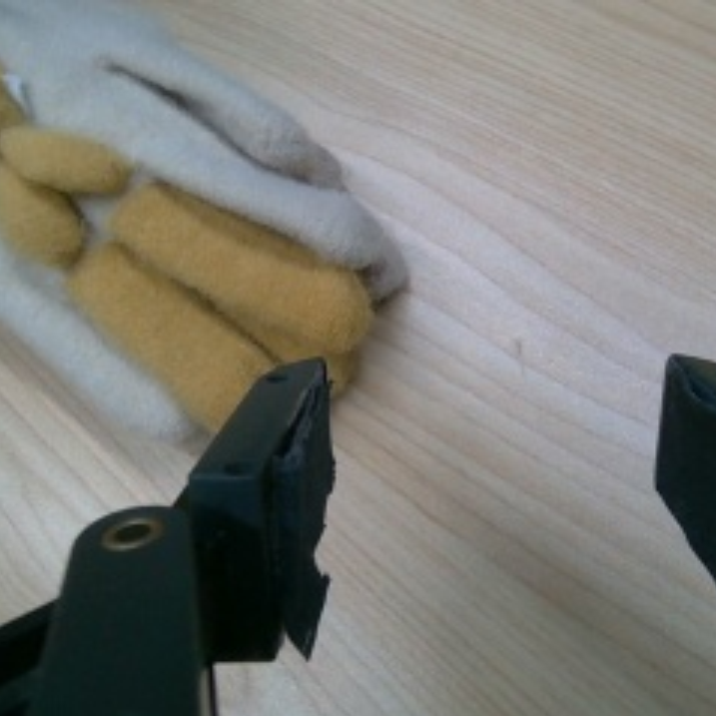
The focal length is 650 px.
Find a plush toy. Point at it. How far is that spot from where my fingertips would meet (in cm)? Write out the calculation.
Where the fingertips would meet: at (490, 397), depth ≈ 11.2 cm
Plush toy: at (199, 271), depth ≈ 15.2 cm
Ahead = object depth − fingertip depth = 15.2 − 11.2 = 4.0 cm
Right of the fingertips ≈ -6.5 cm
Down from the fingertips ≈ -2.7 cm
Distance = √(ahead² + right² + down²) = √(4.0² + (-6.5)² + (-2.7)²) = 8.1 cm
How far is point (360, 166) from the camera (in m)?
0.196
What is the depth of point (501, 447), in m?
0.158
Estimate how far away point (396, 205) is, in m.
0.189
